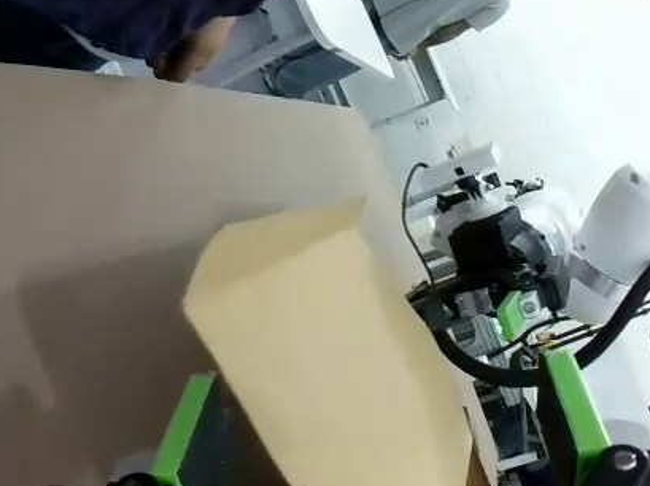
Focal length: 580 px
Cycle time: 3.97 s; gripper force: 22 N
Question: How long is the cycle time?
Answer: The cycle time is 3.97 s.

Question: Report the depth value at the surface at (509, 440). Reply in plain English.
Answer: 2489 mm.

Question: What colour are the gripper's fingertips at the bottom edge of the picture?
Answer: Bright green and black

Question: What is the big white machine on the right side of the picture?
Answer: It is a robot arm with dark fittings and cables attached.

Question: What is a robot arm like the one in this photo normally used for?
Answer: It is normally used to pick up, move and handle objects automatically.

